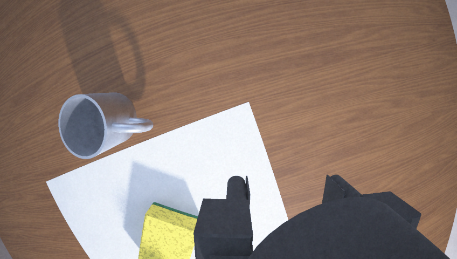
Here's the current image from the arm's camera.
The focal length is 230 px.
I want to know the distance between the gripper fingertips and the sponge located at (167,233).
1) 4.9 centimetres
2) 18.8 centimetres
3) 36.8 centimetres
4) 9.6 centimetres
2
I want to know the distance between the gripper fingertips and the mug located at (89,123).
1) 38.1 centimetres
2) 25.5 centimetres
2
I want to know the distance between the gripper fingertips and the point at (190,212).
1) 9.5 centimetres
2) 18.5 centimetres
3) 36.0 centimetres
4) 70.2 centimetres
2
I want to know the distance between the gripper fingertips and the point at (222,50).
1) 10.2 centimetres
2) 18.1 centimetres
2
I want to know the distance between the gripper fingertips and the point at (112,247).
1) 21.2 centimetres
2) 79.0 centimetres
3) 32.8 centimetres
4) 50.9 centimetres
3
